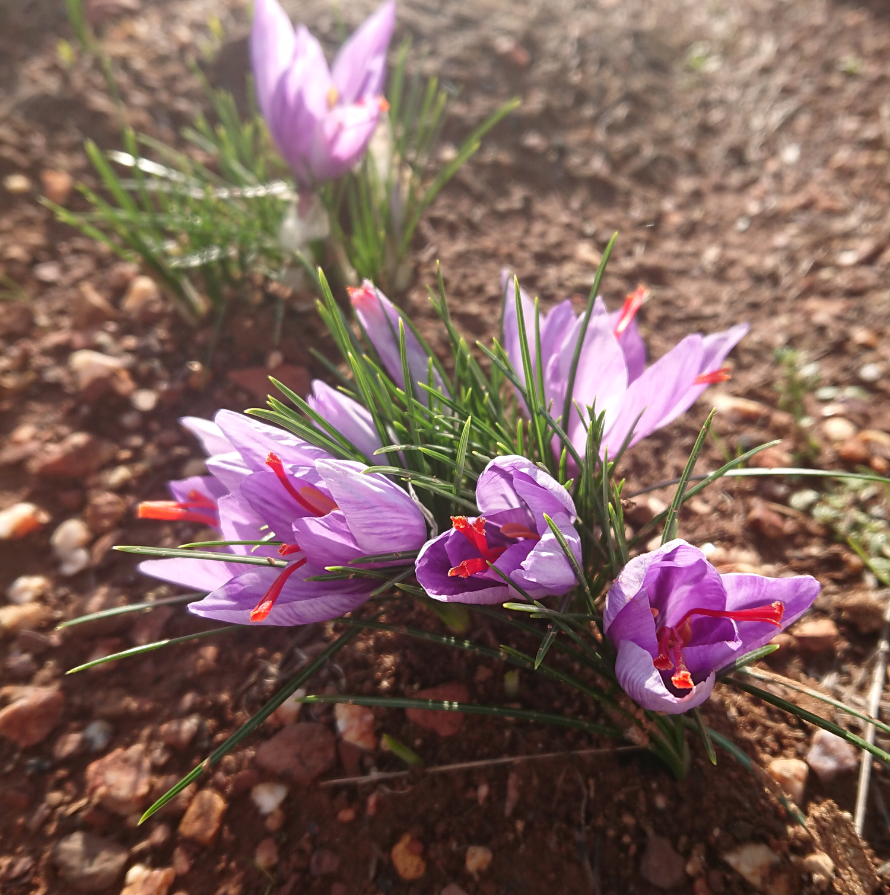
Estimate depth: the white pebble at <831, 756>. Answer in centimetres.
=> 21.0
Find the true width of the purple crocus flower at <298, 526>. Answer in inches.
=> 2.1
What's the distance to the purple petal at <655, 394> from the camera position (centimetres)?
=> 19.8
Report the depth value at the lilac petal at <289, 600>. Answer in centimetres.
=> 18.3
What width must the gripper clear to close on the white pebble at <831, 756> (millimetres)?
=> 10
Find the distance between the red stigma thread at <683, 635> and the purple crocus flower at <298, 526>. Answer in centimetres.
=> 7.7
